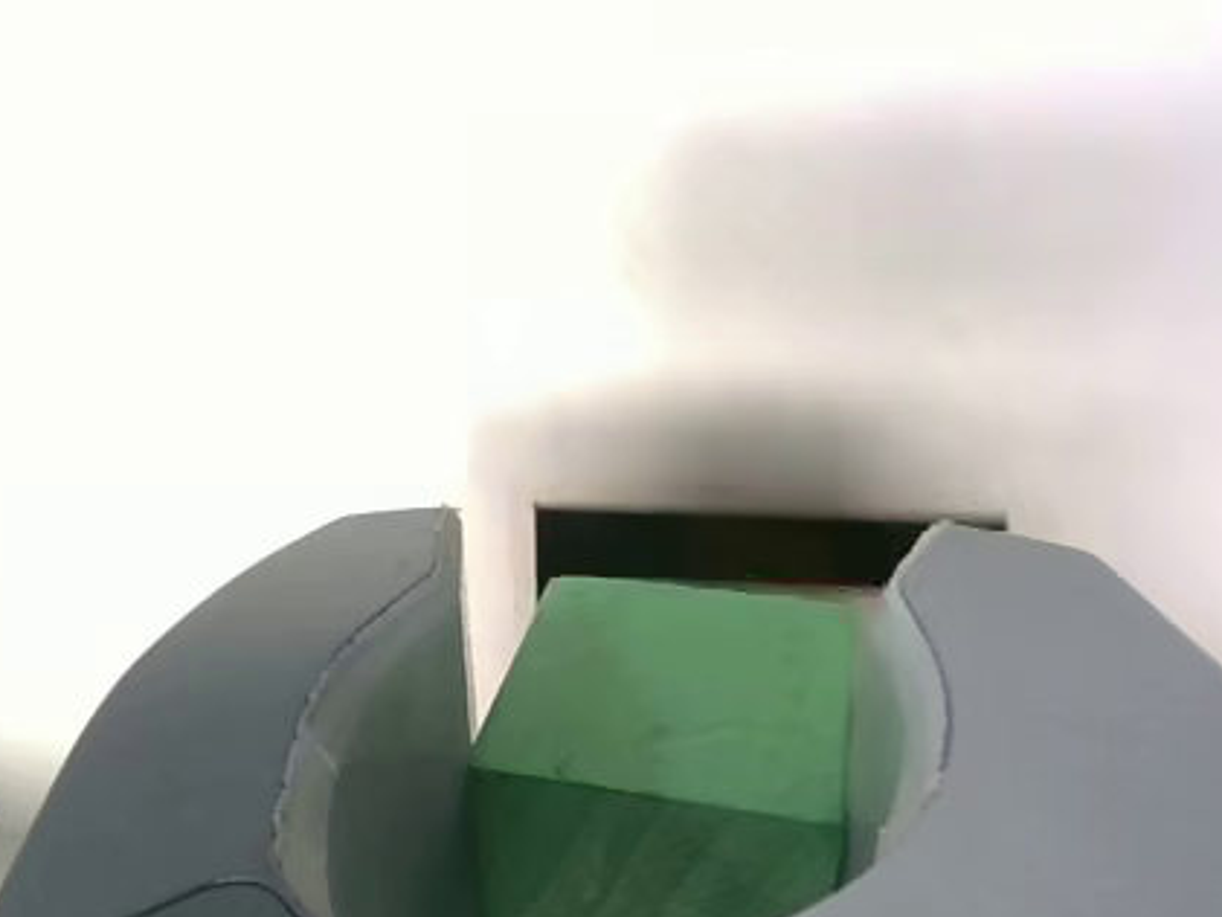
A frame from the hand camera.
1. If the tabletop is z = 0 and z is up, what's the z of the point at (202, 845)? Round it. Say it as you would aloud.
Seventeen centimetres
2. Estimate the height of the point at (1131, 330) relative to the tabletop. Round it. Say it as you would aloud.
Zero centimetres
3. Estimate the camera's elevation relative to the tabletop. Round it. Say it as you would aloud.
Twenty-two centimetres
